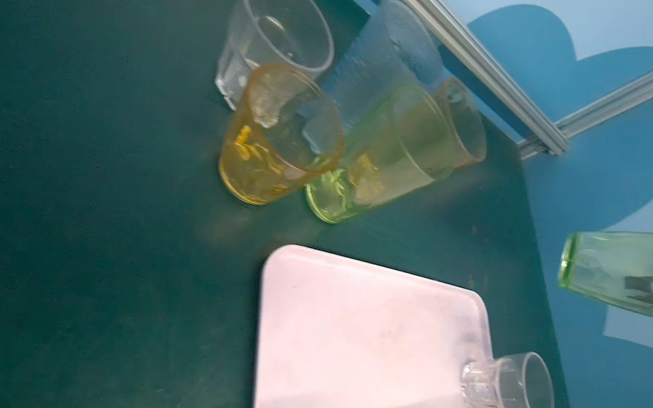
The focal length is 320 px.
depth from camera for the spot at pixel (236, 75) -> 30.6 cm
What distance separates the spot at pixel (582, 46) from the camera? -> 63.8 cm
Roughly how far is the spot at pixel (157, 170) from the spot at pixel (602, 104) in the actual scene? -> 91.2 cm
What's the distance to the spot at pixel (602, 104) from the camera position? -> 72.4 cm
